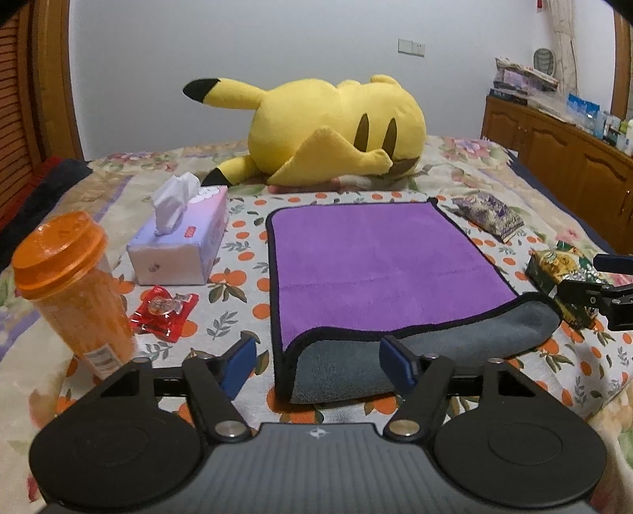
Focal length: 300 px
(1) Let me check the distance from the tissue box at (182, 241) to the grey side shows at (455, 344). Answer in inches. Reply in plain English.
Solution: Taking depth into account, the tissue box at (182, 241) and the grey side shows at (455, 344) are 11.1 in apart.
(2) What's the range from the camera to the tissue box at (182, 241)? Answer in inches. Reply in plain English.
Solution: The estimated depth of the tissue box at (182, 241) from the camera is 11.1 in.
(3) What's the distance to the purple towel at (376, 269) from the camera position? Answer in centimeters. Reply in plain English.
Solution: The range from the camera to the purple towel at (376, 269) is 34.1 cm.
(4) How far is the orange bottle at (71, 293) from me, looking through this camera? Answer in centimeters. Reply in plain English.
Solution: The distance between the lens and the orange bottle at (71, 293) is 14.1 cm.
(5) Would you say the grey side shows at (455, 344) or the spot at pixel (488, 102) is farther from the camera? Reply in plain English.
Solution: In this photo, of the grey side shows at (455, 344) and the spot at pixel (488, 102), the more distant one is the spot at pixel (488, 102).
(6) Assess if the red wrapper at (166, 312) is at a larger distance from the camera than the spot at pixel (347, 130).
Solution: no
